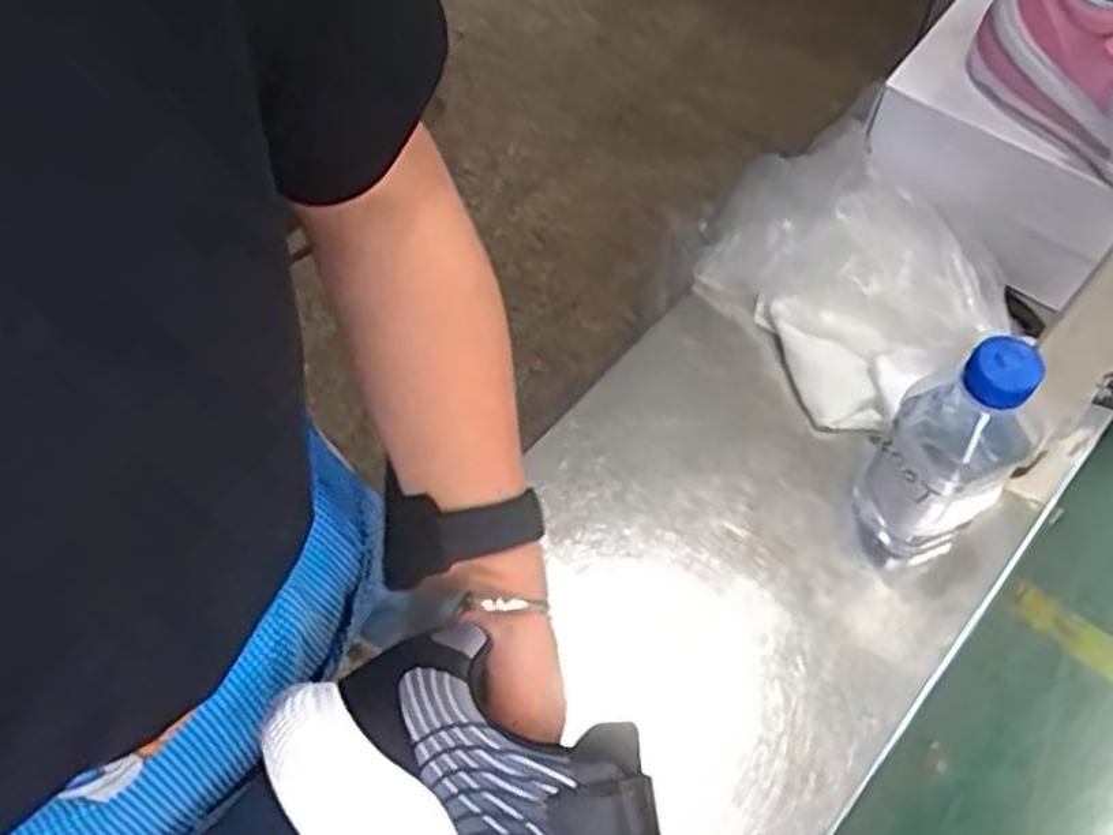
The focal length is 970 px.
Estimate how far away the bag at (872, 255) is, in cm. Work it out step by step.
Edges: (758, 158), (932, 374)
Real size ≈ 18.0 cm
Apparent size = √((932 − 758)² + (374 − 158)²) = 277 px
Distance from the camera = focal length × real size / apparent size = 970 × 18.0 / 277 = 63.0 cm
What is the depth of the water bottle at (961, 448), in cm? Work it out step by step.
Edges: (1027, 340), (879, 549)
Real size ≈ 13.6 cm
Apparent size = √((1027 − 879)² + (549 − 340)²) = 256 px
Distance from the camera = focal length × real size / apparent size = 970 × 13.6 / 256 = 51.5 cm
